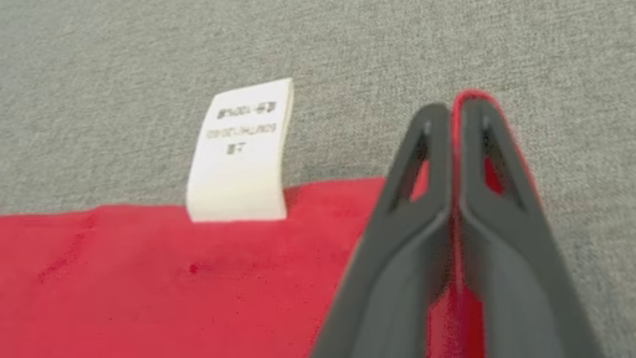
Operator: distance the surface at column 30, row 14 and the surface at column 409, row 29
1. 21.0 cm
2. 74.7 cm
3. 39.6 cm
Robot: 1
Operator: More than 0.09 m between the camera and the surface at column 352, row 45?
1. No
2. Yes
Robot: 2
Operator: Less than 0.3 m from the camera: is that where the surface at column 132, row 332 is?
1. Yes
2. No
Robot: 1
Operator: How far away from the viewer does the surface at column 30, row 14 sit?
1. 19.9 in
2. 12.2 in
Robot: 2
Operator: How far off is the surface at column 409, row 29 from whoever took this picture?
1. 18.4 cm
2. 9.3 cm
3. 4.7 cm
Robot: 1
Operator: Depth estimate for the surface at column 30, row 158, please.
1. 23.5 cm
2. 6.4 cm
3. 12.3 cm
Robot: 1
